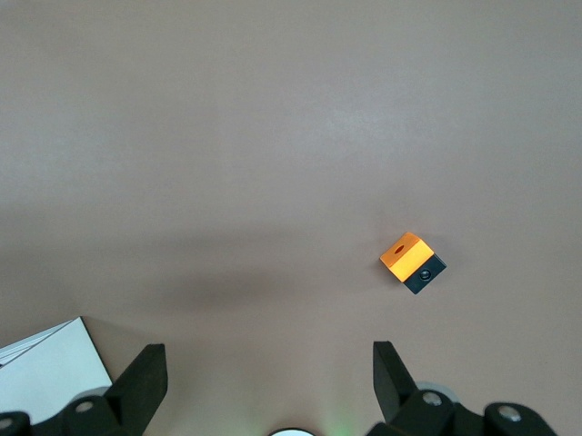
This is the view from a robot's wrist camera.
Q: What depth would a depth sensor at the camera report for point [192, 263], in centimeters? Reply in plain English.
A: The distance from the camera to point [192, 263] comes out to 65.8 cm.
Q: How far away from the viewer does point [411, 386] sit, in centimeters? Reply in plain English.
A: Measured from the camera, point [411, 386] is 11.3 cm away.
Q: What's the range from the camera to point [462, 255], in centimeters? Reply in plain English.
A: Point [462, 255] lies at roughly 64.2 cm from the camera.
